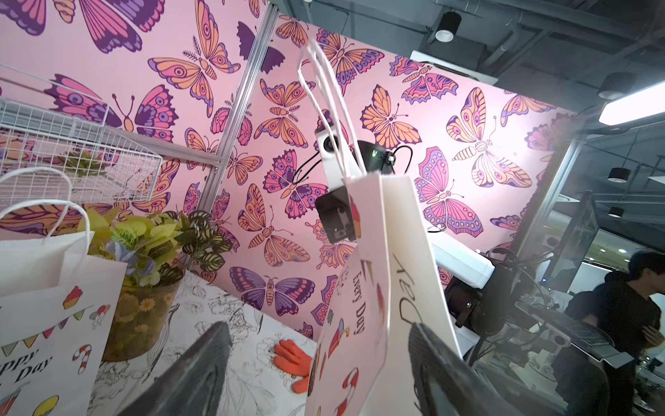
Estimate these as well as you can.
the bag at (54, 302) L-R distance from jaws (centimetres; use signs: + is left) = +29.6
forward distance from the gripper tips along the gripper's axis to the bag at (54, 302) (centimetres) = 12.2
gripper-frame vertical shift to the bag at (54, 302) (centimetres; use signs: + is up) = -12.0
